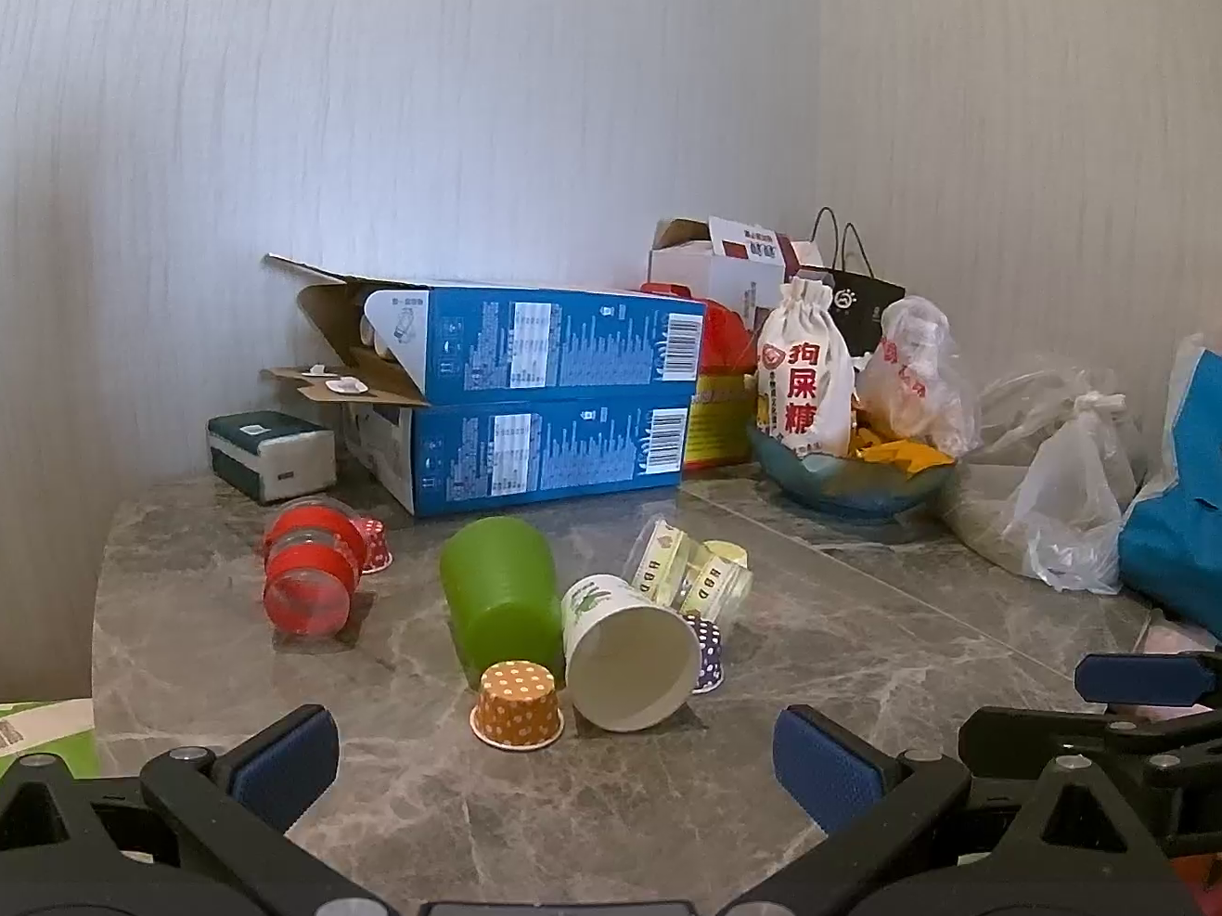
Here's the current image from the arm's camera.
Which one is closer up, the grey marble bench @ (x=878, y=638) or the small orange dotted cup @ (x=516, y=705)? The small orange dotted cup sits closer.
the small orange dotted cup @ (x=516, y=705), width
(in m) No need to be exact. Maybe 0.04m.
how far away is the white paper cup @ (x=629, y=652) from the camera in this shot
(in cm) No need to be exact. The camera is 34cm from the white paper cup @ (x=629, y=652).
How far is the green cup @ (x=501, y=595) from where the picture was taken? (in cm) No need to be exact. I'd say 38cm.
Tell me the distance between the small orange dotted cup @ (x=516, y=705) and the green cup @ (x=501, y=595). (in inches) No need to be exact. Straight line: 3in.
